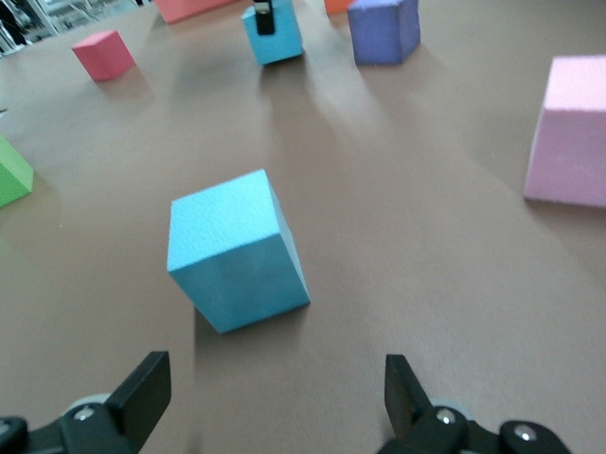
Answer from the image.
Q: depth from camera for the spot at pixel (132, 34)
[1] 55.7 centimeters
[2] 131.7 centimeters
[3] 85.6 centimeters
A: [3]
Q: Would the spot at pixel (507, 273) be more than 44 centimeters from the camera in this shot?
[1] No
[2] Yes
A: [1]
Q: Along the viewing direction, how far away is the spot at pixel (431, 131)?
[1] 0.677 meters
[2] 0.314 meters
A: [2]
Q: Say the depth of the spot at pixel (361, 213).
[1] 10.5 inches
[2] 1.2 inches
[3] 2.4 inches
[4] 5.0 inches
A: [1]
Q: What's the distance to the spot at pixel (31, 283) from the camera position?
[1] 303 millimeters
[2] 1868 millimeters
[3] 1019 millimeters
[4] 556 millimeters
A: [1]
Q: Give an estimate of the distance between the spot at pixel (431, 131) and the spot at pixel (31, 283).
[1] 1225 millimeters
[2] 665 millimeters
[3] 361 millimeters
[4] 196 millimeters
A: [3]
